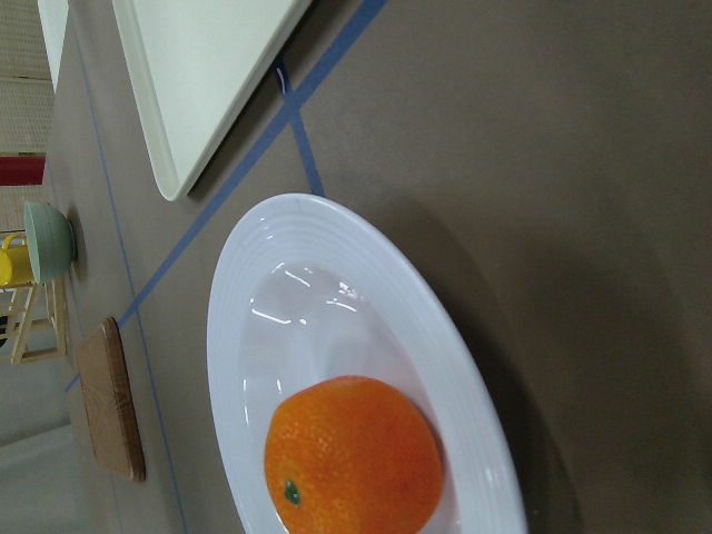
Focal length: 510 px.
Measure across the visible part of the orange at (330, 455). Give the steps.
True span ~ 6.9 cm
Opposite edges: (265, 455), (438, 455)
Span in pixels = 438 - 265 = 173 px
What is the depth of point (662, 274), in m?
0.137
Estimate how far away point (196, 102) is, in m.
0.358
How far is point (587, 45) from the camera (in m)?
0.144
